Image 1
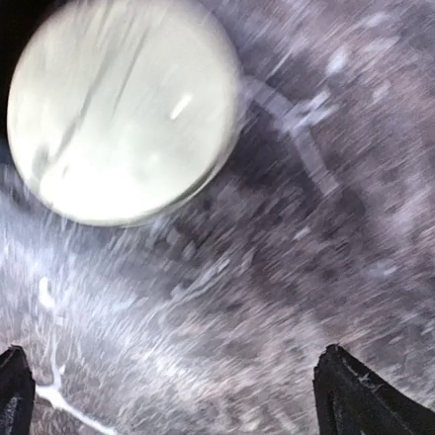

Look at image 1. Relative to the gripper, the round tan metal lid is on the left.
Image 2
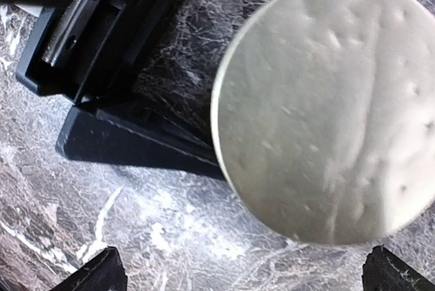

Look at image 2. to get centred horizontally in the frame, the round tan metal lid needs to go left.
